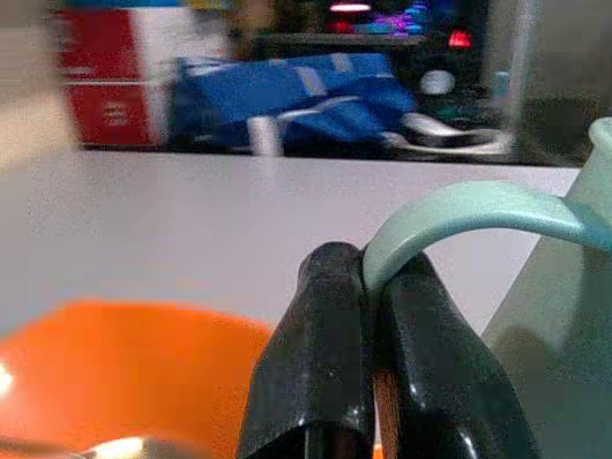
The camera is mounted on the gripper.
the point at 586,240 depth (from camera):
8 cm
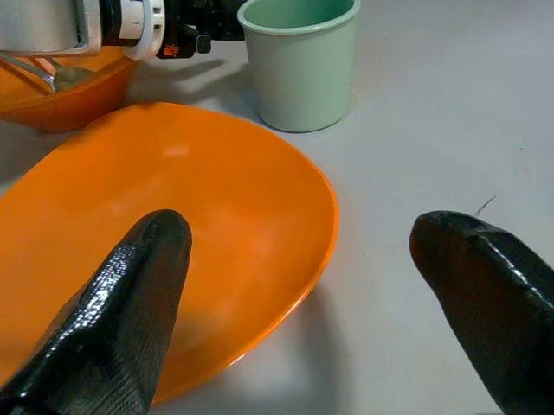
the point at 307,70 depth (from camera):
24 cm
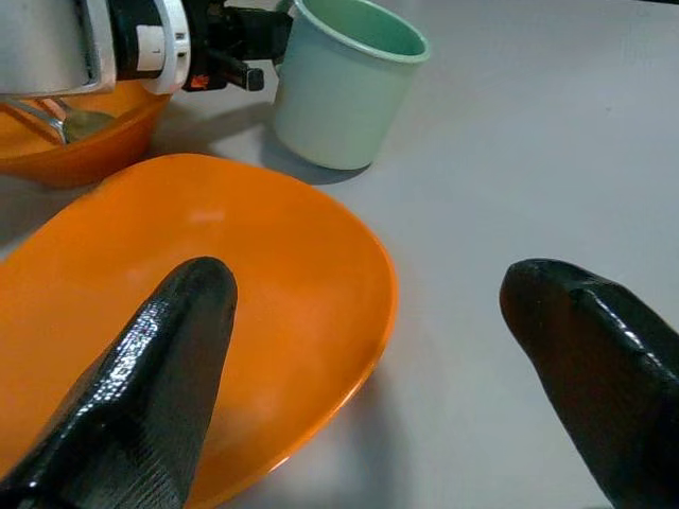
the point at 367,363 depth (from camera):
18 cm
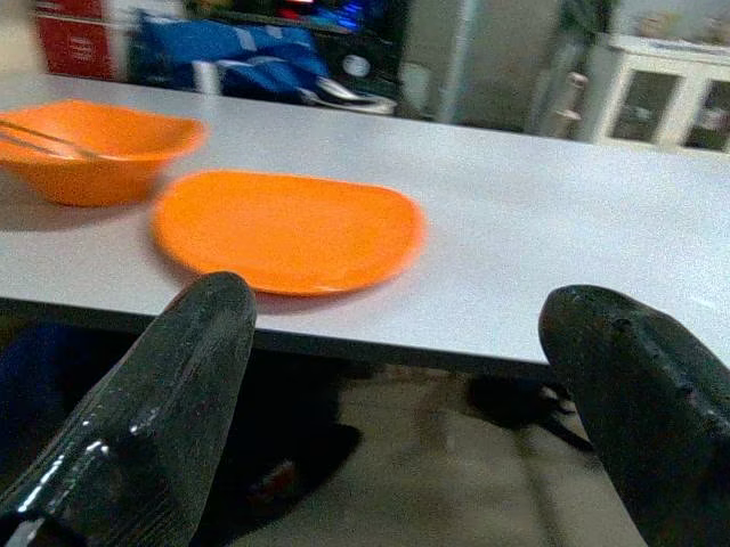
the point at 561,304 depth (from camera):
10 cm
